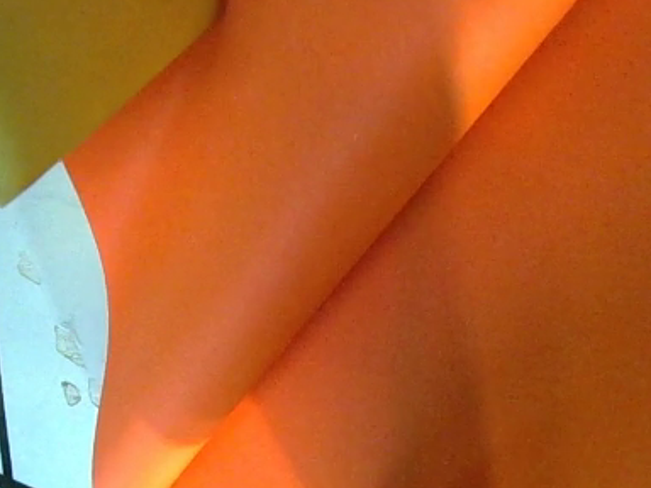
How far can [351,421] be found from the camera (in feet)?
0.291

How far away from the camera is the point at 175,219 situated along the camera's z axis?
0.091 m

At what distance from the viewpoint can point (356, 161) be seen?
0.075 metres

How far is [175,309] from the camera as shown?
3.63 inches

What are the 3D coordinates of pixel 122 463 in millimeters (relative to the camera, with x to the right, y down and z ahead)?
(-32, 34, 103)

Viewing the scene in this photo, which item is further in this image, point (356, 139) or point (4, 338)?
point (4, 338)

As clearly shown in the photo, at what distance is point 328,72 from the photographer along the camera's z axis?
0.075 m

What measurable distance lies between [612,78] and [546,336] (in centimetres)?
2.8

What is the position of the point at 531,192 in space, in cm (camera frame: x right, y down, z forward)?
(2.3, -0.6, 7.4)

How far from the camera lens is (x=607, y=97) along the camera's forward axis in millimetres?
69

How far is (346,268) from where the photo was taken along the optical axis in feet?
0.282

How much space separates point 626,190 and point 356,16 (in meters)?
0.033

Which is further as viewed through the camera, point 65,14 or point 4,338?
point 4,338

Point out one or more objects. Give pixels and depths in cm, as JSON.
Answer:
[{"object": "sheet", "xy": [628, 270], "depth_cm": 6.9}]

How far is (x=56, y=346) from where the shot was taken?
13.1 centimetres

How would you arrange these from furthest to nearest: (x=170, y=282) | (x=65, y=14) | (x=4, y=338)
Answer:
1. (x=4, y=338)
2. (x=170, y=282)
3. (x=65, y=14)

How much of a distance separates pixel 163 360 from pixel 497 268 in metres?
0.048
